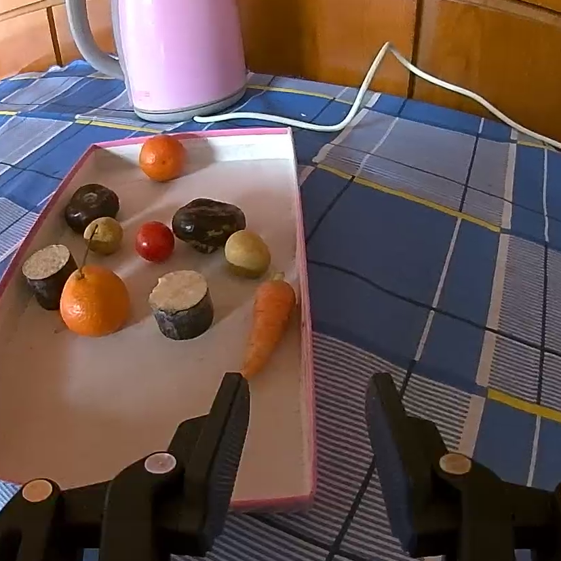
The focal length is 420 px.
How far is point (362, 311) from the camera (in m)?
0.248
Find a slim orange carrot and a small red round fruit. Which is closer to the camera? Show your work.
Slim orange carrot: pixel (269, 325), depth ≈ 21.2 cm
Small red round fruit: pixel (153, 241), depth ≈ 25.2 cm
Compare the depths: 21.2 < 25.2
Closer: slim orange carrot
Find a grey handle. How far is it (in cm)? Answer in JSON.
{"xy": [78, 2], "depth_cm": 33.5}
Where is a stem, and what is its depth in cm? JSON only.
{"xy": [85, 254], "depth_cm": 26.5}
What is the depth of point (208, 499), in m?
0.069
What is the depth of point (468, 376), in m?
0.215
